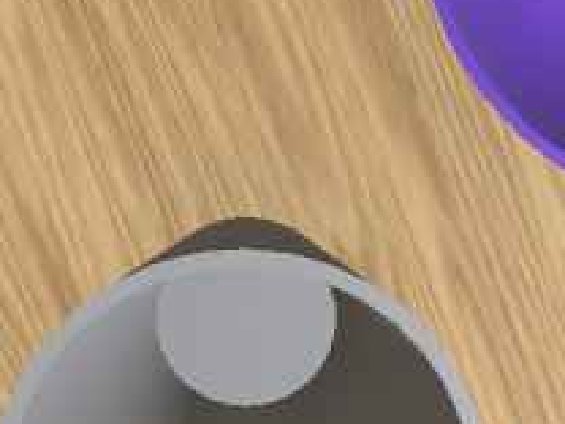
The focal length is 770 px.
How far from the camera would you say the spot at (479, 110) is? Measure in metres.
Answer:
I'd estimate 0.218 metres.
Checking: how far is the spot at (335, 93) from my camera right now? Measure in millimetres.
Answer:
I'd estimate 216 millimetres.
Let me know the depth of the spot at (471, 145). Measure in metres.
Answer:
The camera is 0.220 metres from the spot at (471, 145).
